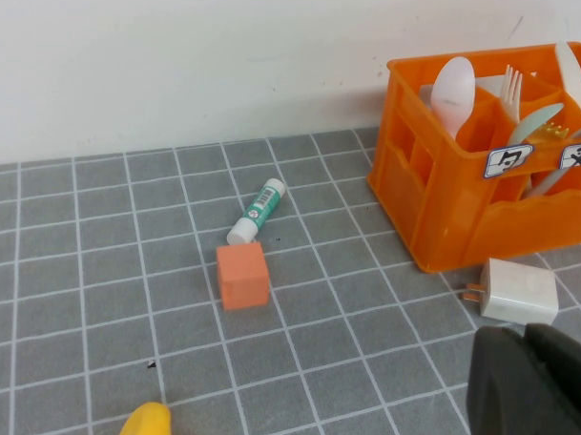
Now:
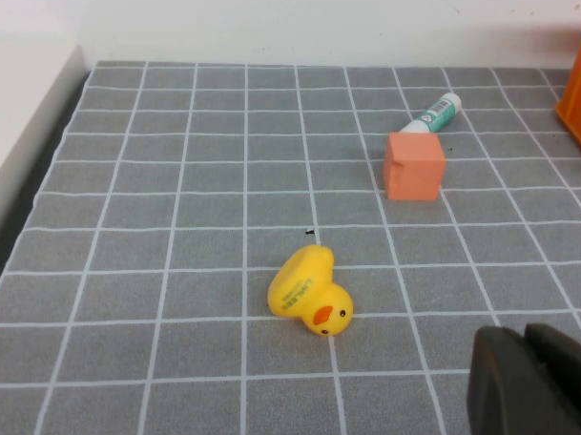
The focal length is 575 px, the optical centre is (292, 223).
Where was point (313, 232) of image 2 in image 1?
[154, 364]
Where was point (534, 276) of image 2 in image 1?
[352, 373]
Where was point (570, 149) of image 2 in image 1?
[381, 221]
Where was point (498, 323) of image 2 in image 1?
[324, 434]
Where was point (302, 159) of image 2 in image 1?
[140, 275]
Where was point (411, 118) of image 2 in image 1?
[242, 208]
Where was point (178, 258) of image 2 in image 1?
[22, 424]
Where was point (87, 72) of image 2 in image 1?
out of view
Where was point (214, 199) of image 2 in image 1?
[52, 343]
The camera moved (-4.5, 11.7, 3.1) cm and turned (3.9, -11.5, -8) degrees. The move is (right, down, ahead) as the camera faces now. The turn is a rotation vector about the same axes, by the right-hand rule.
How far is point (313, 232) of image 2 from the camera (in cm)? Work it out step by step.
Same point in image 1: (154, 364)
Lens distortion: small
With the camera's turn undone = (154, 364) rotated by (-3.9, 11.5, 8) degrees = (250, 389)
Disparity in y = 389 − 232 = 157 px
Pixels from centre = 389 − 223 = 166 px
Depth = (focal length × move down − pixels from centre × move ahead) ÷ disparity = (575 × 11.7 − 166 × 3.1) ÷ 157 = (6727.5 − 514.6) ÷ 157 = 6212.9 ÷ 157 = 39.6 cm
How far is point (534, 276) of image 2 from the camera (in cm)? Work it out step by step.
Same point in image 1: (352, 373)
Lens distortion: small
With the camera's turn undone = (352, 373) rotated by (-3.9, 11.5, 8) degrees = (449, 438)
Disparity in y = 438 − 276 = 162 px
Pixels from centre = 438 − 223 = 215 px
Depth = (focal length × move down − pixels from centre × move ahead) ÷ disparity = (575 × 11.7 − 215 × 3.1) ÷ 162 = (6727.5 − 666.5) ÷ 162 = 6061 ÷ 162 = 37.4 cm
